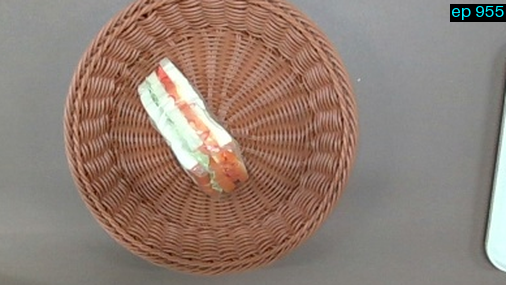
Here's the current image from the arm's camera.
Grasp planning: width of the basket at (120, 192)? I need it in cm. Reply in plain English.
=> Edge to edge, the basket at (120, 192) spans 29.1 cm.
